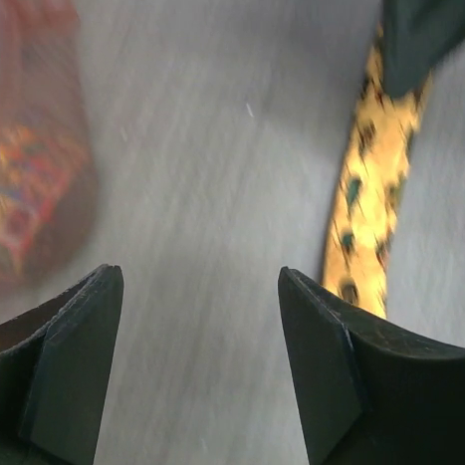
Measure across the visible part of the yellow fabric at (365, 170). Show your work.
Physical span ≈ 4.1 cm
Edge pixels: (342, 166), (405, 178)
Span in the image = sqrt((405 - 342)^2 + (178 - 166)^2) = 64 px
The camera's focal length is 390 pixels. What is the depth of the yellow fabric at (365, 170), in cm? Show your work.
Depth = focal length * physical span / span in the image = 390 * 4.1 / 64 = 25.0 cm
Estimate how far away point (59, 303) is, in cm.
10.6
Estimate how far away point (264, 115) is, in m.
0.27
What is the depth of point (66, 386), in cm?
9.1
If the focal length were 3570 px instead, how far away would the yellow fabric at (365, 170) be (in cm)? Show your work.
Depth = focal length * physical span / span in the image = 3570 * 4.1 / 64 = 228.7 cm
